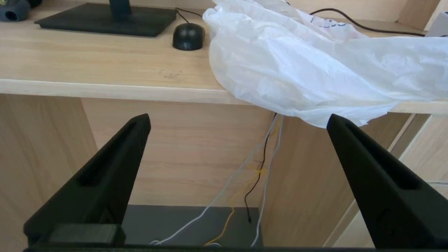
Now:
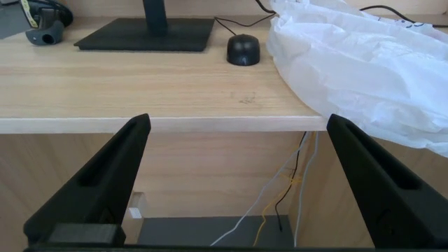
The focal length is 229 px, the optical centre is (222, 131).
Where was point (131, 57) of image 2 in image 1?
[85, 37]
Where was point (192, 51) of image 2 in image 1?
[145, 36]
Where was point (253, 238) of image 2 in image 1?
[221, 229]
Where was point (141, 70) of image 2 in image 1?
[90, 48]
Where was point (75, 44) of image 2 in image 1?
[35, 22]
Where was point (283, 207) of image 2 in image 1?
[253, 199]
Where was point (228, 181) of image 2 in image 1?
[199, 171]
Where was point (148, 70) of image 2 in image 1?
[97, 48]
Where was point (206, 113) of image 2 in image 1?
[130, 83]
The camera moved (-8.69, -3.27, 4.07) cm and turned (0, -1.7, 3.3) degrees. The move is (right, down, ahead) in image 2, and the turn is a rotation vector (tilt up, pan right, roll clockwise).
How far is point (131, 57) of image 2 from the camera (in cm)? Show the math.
Match in image 1: (85, 37)
Lens distortion: small
Corrected for the turn = (85, 37) rotated by (0, 1.7, -3.3) degrees = (89, 46)
Disparity in x = 89 − 131 = -42 px
Pixels from centre = 89 − 222 = -133 px
Depth = (focal length × move right − pixels from centre × move ahead) ÷ disparity = (229 × (-8.69) − (-133) × 4.07) ÷ (-42) = (-1990.01 − (-541.31)) ÷ (-42) = -1448.7 ÷ (-42) = 34.5 cm
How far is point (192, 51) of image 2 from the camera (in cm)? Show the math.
Match in image 1: (145, 36)
Lens distortion: small
Corrected for the turn = (145, 36) rotated by (0, 1.7, -3.3) degrees = (147, 41)
Disparity in x = 147 − 192 = -45 px
Pixels from centre = 147 − 222 = -75 px
Depth = (focal length × move right − pixels from centre × move ahead) ÷ disparity = (229 × (-8.69) − (-75) × 4.07) ÷ (-45) = (-1990.01 − (-305.25)) ÷ (-45) = -1684.76 ÷ (-45) = 37.4 cm
